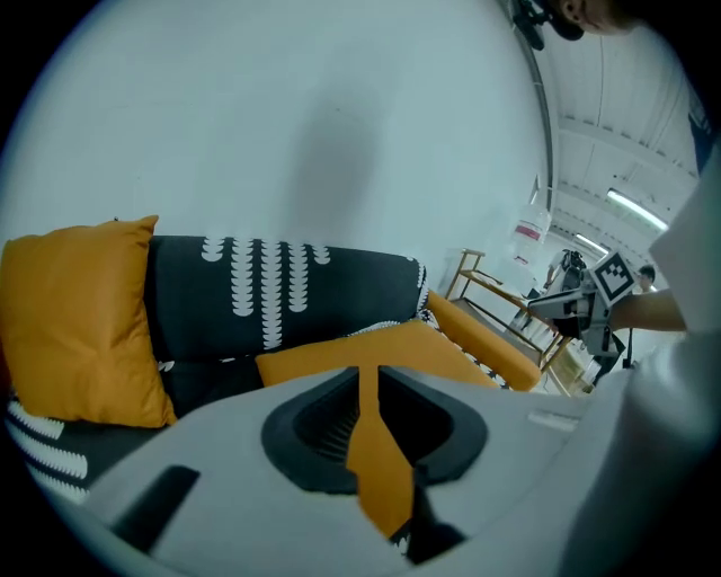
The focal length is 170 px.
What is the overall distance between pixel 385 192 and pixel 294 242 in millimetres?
327

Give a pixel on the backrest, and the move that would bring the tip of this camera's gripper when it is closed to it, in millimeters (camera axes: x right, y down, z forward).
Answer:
(282,299), offset (-209, -18, 282)

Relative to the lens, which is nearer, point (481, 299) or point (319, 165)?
point (319, 165)

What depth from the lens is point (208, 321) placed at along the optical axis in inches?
11.67

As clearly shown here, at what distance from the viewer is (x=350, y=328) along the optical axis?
21.37 inches

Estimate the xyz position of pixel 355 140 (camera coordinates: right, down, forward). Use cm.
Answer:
(-2.4, -38.8, 37.4)

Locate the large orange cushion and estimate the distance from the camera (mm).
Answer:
(337, 358), 357 mm

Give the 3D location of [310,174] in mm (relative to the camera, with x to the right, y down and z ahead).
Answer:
(-134, -275, 368)

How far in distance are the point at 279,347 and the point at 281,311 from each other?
102 millimetres

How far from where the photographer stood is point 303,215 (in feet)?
1.35

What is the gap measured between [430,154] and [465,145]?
26.6cm

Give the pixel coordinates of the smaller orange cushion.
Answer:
(73, 320)

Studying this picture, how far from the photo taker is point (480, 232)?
1.01m

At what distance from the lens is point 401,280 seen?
0.65 m

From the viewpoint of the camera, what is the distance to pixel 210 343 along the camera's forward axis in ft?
1.00

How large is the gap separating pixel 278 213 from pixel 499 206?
1.45 metres

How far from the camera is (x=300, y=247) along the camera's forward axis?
1.376ft

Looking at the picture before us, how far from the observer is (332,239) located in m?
0.49

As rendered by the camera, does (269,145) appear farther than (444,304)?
No

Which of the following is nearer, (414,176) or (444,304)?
(414,176)
